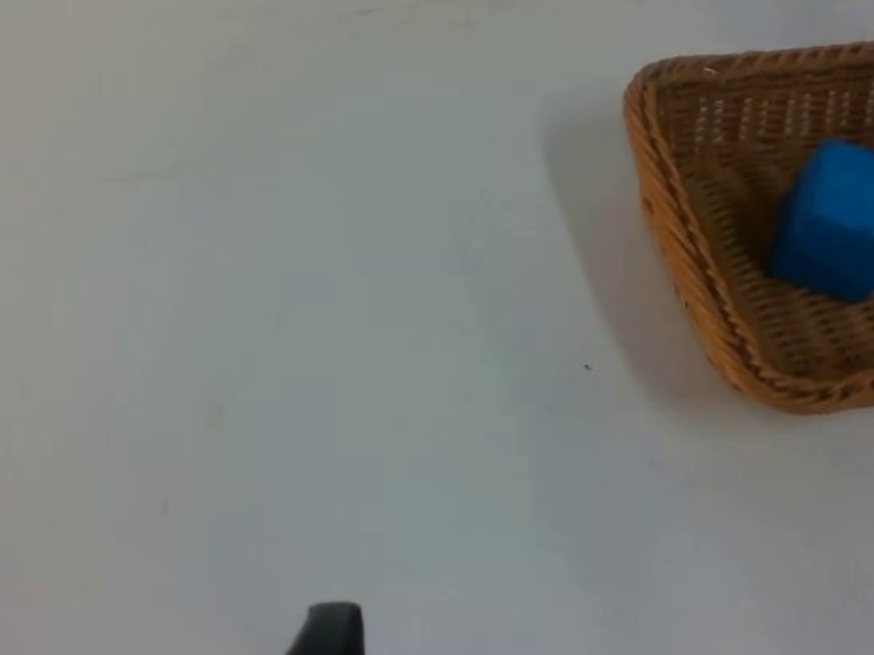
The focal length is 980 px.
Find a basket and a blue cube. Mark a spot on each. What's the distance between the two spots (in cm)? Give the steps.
Basket: pixel (726, 130), depth ~ 52.6 cm
Blue cube: pixel (836, 234), depth ~ 46.1 cm
Difference in the image plane ~ 7.2 cm
Depth difference = 52.6 - 46.1 = 6.5 cm
Total distance = sqrt(difference in the image plane**2 + depth difference**2) = sqrt(7.2**2 + 6.5**2) = 9.7 cm
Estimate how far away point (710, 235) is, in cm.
51.1
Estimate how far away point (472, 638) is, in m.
0.42
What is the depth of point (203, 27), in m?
0.57
